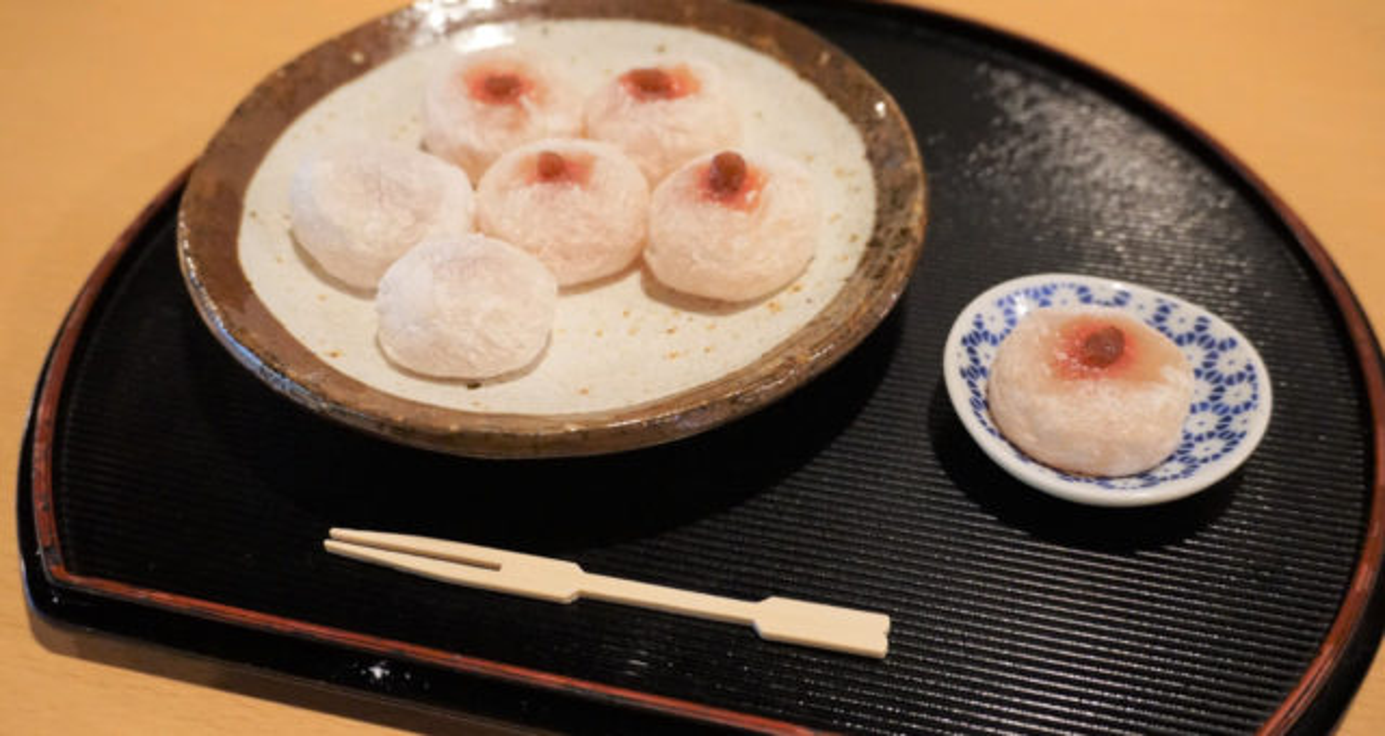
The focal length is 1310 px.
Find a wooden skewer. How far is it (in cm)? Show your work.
Location: (613, 589)
Endpoints: (323, 542), (886, 637)
Size in pixels = √((886 − 323)² + (637 − 542)²) = 571 px
True size ≈ 12.8 cm
Distance from the camera = focal length × true size / size in pixels = 1310 × 12.8 / 571 = 29.4 cm
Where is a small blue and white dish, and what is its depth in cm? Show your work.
Location: (1178, 321)
Endpoints: (948, 343), (1269, 421)
Size in pixels = √((1269 − 948)² + (421 − 343)²) = 330 px
True size ≈ 8.0 cm
Distance from the camera = focal length × true size / size in pixels = 1310 × 8.0 / 330 = 31.8 cm
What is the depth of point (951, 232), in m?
0.381
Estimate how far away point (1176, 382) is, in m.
0.304
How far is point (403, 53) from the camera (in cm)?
40.9
